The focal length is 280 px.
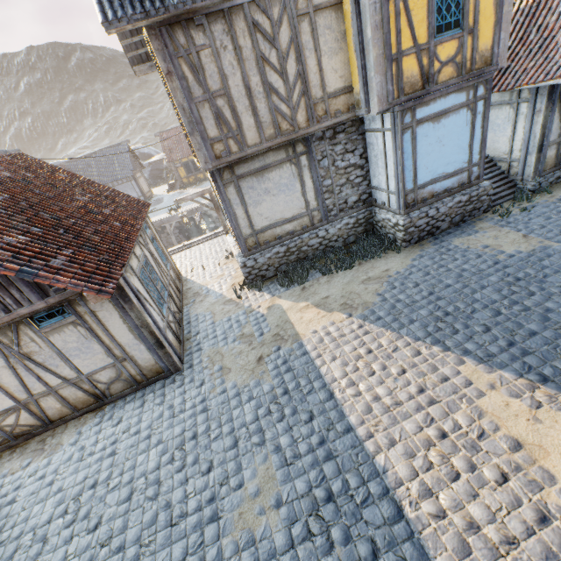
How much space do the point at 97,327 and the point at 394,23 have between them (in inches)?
375

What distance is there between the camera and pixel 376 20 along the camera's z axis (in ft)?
20.6

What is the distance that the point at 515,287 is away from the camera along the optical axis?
6.41 metres

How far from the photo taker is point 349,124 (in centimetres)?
855

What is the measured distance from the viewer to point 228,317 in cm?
858

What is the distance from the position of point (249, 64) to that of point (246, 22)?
76cm

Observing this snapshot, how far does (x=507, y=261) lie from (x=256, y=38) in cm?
820

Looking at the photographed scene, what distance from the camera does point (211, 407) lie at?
6031mm

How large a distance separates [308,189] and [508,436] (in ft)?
24.9

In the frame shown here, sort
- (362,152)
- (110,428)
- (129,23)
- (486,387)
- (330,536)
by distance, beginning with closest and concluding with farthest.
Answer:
(330,536)
(486,387)
(129,23)
(110,428)
(362,152)

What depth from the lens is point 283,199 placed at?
895 centimetres

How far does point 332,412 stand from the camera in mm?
5180

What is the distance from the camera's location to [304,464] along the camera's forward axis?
15.1 feet

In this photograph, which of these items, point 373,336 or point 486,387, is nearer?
point 486,387

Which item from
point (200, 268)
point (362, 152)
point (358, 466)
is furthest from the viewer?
point (200, 268)

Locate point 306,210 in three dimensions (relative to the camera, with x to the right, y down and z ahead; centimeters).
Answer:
(86, -233, 936)

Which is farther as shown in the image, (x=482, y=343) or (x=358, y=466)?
(x=482, y=343)

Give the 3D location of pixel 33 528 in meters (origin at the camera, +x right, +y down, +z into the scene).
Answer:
(-4.37, 4.39, 4.97)

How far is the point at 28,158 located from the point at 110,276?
770 cm

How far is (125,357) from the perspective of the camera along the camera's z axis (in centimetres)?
655

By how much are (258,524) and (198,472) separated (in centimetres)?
142

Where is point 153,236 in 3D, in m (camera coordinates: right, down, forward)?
(-4.57, -1.60, 10.12)

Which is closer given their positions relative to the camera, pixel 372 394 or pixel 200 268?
pixel 372 394
